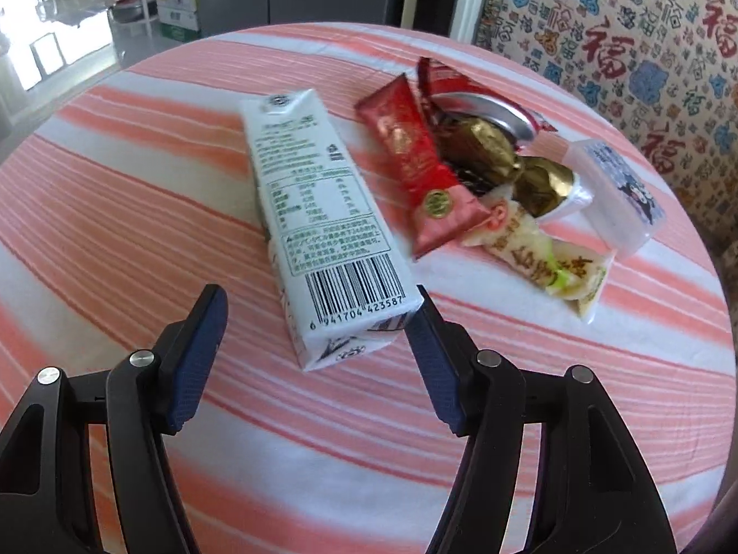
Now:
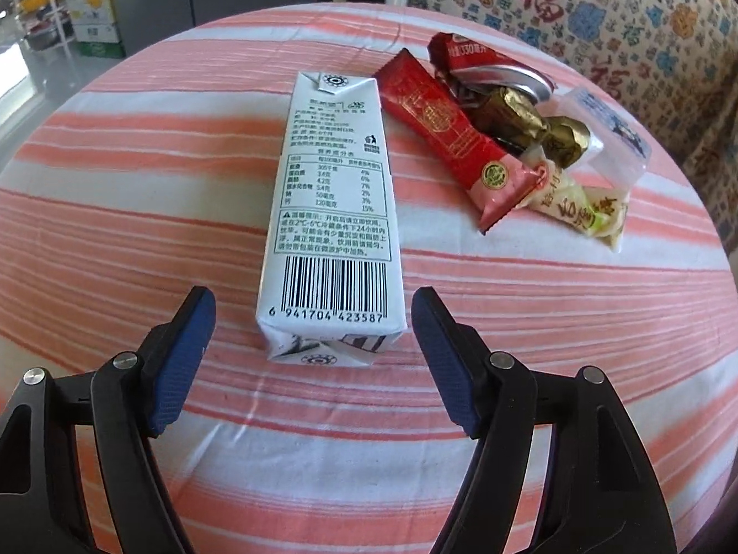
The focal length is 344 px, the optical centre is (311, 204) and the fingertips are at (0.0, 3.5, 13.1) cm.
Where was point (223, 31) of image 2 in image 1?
[257, 37]
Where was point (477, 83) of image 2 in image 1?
[454, 111]
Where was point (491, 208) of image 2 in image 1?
[428, 237]
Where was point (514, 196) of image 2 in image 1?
[456, 230]
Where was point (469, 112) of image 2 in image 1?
[444, 141]
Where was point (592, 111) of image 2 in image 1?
[601, 164]
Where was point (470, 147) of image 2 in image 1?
[420, 171]
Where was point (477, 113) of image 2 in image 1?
[449, 142]
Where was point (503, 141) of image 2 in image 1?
[472, 175]
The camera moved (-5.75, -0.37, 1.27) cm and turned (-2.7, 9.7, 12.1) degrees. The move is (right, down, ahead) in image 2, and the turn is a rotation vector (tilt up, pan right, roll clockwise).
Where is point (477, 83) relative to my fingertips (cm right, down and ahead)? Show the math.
Same point in image 1: (454, 111)
Lens distortion: too large to triangulate
Depth: about 16.6 cm
Right of the camera: about 9.3 cm
Down from the camera: about -6.7 cm
Offset = (right, down, depth) - fingertips = (9.3, -6.7, 16.6) - (0.0, 3.5, 13.1) = (9.3, -10.2, 3.5) cm
Between the fingers? no
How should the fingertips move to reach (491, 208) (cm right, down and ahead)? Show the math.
Same point in image 1: (428, 237)
Lens distortion: too large to triangulate
Depth: about 15.1 cm
Right of the camera: about 8.8 cm
Down from the camera: about 0.2 cm
Offset = (right, down, depth) - fingertips = (8.8, 0.2, 15.1) - (0.0, 3.5, 13.1) = (8.8, -3.3, 2.0) cm
Between the fingers? no
